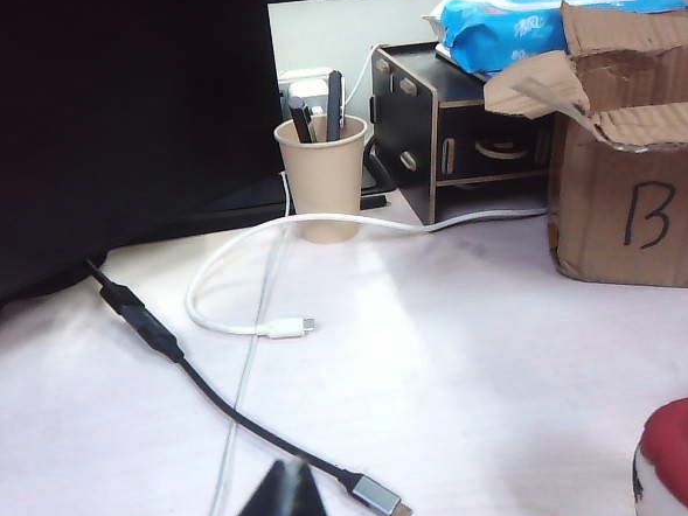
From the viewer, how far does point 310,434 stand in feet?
0.934

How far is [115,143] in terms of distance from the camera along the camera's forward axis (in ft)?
1.169

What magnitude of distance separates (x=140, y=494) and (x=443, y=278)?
0.247 m

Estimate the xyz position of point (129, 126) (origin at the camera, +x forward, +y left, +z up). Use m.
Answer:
(0.360, 0.144, 0.088)

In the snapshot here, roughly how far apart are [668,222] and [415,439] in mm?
226

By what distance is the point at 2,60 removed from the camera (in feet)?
0.960

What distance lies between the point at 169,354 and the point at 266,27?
26.0 cm

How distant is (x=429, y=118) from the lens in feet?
1.374

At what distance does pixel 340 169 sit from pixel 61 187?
19.8 centimetres

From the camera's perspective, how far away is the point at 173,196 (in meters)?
0.403

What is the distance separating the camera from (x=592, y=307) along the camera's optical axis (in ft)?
1.181

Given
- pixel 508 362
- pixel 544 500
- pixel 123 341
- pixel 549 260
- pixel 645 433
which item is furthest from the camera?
pixel 549 260

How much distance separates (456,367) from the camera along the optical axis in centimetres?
32.1

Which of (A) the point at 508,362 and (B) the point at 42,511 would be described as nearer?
(B) the point at 42,511

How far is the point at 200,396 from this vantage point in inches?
12.38

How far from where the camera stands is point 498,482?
253 millimetres

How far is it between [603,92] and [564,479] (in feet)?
0.960

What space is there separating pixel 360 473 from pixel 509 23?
354mm

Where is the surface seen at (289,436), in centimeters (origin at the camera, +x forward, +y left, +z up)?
(28.5, 3.0, -9.6)

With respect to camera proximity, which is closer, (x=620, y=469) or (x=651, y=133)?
(x=620, y=469)

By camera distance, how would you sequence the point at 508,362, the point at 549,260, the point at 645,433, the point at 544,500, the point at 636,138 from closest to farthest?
1. the point at 645,433
2. the point at 544,500
3. the point at 636,138
4. the point at 508,362
5. the point at 549,260

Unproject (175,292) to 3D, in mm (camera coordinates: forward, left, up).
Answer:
(412, 131, -27)

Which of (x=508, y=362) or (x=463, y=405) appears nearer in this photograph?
(x=463, y=405)
